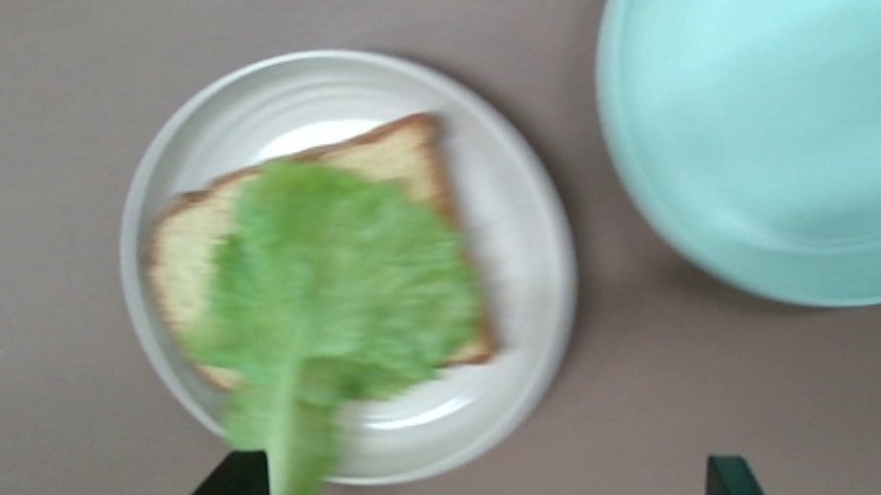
Input: Is the plate located at <862, 58> neither left of the centre nor in the exact middle of the photo? Answer in JSON.
Output: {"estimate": "yes"}
Input: Would it be wrong to say the gripper is to the left of the lettuce located at <341, 299> in the wrist camera image? Answer in JSON.
Output: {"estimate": "yes"}
Input: If you read the photo like a line of English text, does the plate located at <862, 58> come before or after the middle? Answer in JSON.
Output: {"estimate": "after"}
